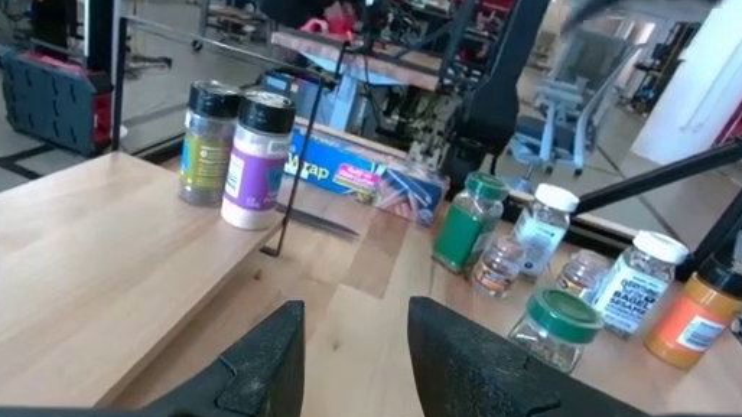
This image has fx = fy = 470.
In terms of distance from the camera, is the spice jar @ (557, 328) closer or farther than the orange jar @ (718, 292)?
Closer
Is the purple label over 100 mm wide? Return a boolean.
False
Pick the purple label as your reference: is the spice jar @ (557, 328) to the left or to the right in the frame?
Right
Given that the purple label won't move, must the orange jar @ (718, 292) go left or right to reach it?
Left
With the orange jar @ (718, 292) as the fixed target, is the purple label moved down or up in the image?
Down
